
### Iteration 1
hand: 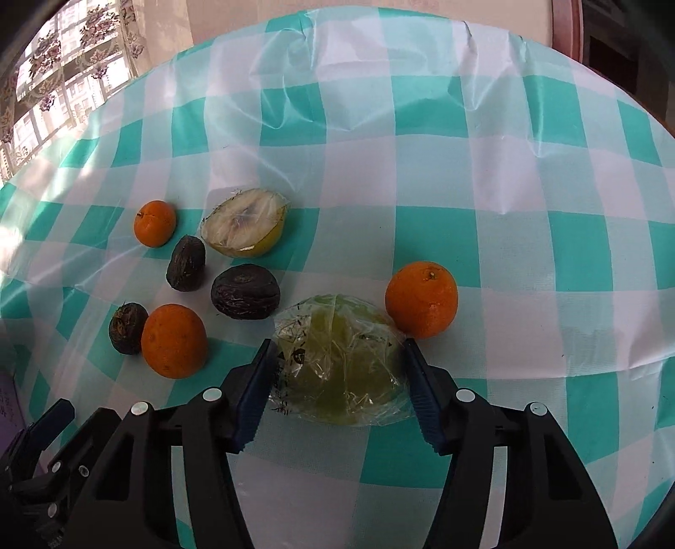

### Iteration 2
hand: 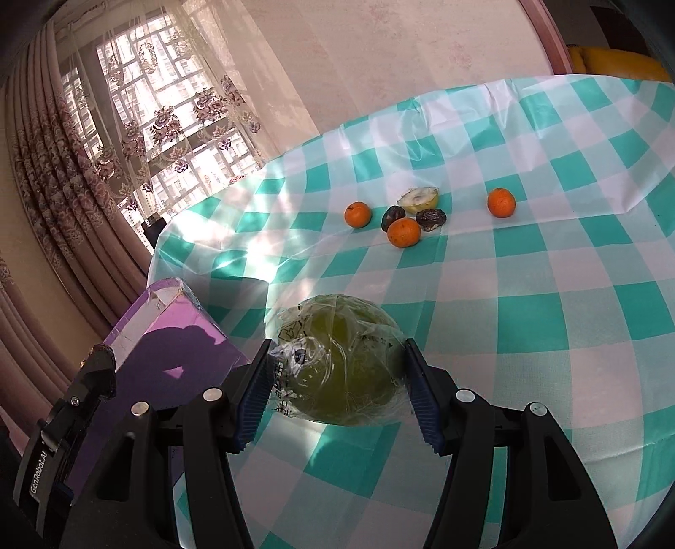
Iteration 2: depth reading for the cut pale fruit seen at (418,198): 35.4 centimetres
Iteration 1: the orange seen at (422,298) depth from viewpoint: 11.3 centimetres
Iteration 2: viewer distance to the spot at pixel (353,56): 72.0 centimetres
